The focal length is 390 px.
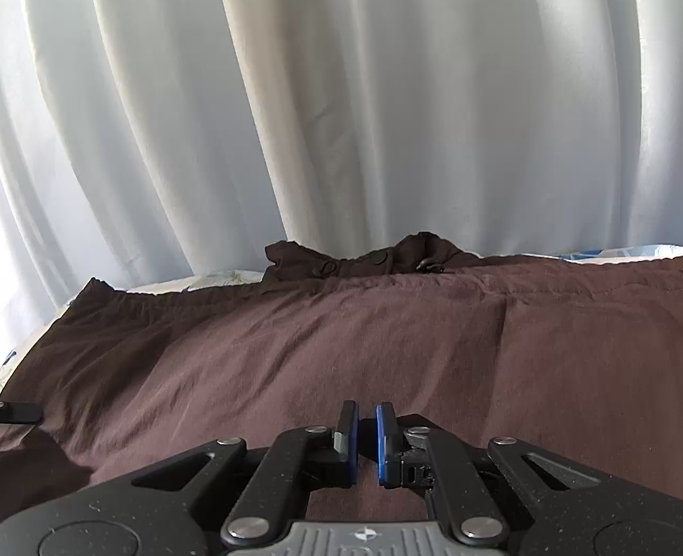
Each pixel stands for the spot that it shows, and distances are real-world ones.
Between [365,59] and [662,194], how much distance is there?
1.347ft

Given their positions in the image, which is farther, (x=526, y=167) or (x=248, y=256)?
(x=248, y=256)

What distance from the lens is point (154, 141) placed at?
1.706ft

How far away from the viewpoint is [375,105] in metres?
0.45

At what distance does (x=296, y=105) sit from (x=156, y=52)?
0.766 ft

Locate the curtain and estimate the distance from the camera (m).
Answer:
[361,109], 0.454 m

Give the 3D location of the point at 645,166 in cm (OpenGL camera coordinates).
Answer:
(37.5, 15.7, -37.2)

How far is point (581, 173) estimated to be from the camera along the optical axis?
415mm

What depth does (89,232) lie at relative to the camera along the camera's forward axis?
0.67 metres

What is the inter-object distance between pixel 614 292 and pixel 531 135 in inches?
9.34

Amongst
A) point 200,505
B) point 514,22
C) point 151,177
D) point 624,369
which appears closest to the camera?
point 200,505

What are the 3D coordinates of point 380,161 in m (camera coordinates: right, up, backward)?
(0.047, 0.149, -0.486)

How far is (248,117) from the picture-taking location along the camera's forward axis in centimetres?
48.2

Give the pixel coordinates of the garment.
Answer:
(414, 342)

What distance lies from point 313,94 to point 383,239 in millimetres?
220

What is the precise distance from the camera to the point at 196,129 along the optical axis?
0.51m

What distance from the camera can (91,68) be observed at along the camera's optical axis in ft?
1.59

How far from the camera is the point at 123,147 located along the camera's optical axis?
560mm
